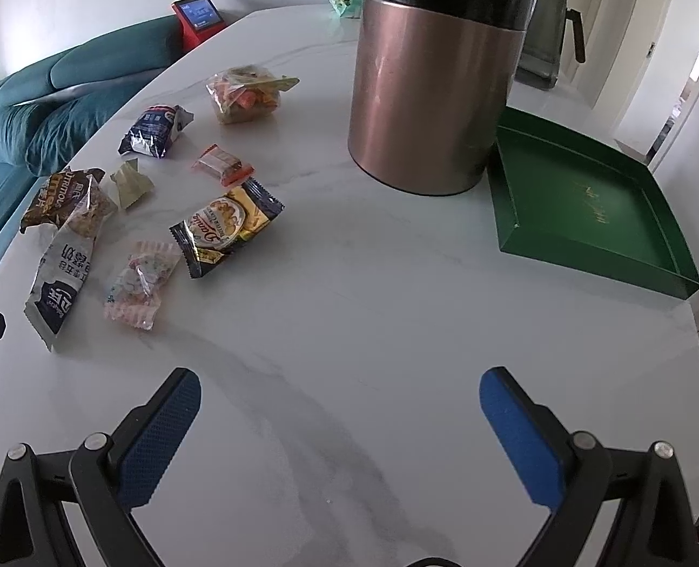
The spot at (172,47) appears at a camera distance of 67cm.
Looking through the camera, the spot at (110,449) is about 6cm away.
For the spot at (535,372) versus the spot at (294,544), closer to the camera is the spot at (294,544).
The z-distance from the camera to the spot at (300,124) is 33cm.
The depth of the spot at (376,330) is 22cm.
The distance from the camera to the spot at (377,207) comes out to 27cm.
